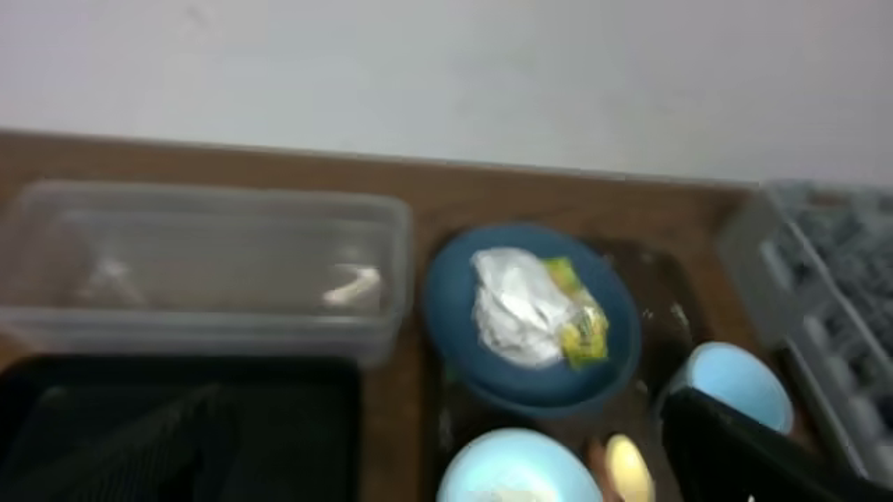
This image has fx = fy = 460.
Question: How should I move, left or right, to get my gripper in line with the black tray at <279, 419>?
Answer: Going by the photo, left.

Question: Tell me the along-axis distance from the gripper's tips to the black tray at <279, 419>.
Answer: The black tray at <279, 419> is 20.4 centimeters ahead.

